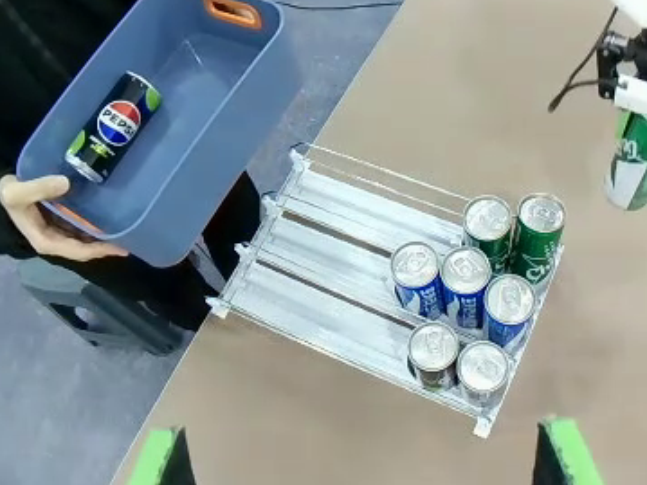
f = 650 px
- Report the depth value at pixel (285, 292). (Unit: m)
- Around 0.821 m
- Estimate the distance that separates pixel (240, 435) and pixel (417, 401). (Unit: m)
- Around 0.219 m
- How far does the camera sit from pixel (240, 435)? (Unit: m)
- Around 0.767 m
